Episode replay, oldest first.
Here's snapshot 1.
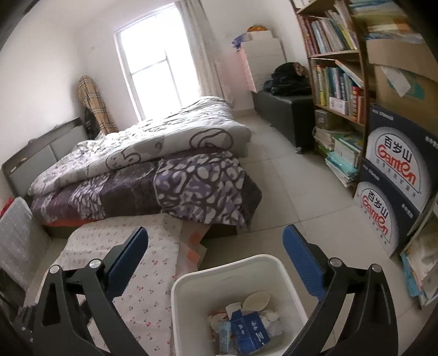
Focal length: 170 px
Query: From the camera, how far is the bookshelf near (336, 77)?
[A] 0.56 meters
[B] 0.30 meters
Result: [A] 0.56 meters
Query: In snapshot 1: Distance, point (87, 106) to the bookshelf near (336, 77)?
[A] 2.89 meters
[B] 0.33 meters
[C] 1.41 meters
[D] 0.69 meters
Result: [A] 2.89 meters
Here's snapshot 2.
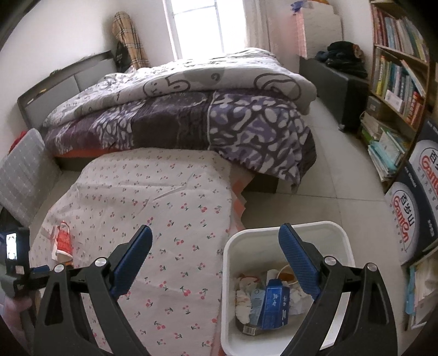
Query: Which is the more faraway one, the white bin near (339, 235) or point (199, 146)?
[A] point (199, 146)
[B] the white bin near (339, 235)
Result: [A] point (199, 146)
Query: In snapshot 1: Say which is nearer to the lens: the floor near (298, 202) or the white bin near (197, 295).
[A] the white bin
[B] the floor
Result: [A] the white bin
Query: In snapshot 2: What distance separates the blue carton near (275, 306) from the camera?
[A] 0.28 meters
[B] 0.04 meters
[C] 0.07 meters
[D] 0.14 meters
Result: [A] 0.28 meters
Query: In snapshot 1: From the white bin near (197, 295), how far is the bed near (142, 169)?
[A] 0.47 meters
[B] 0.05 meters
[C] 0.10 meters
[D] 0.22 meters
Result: [A] 0.47 meters
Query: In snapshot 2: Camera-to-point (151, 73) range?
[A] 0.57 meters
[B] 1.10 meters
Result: [B] 1.10 meters
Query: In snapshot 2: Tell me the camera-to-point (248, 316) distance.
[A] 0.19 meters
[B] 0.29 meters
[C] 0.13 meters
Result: [B] 0.29 meters
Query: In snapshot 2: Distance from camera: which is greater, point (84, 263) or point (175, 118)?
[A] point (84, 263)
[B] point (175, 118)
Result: [B] point (175, 118)
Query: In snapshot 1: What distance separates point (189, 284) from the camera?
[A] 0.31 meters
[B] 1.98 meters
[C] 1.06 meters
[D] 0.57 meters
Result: [A] 0.31 meters
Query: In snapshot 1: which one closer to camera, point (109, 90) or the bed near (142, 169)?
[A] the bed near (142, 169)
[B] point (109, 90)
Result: [A] the bed near (142, 169)
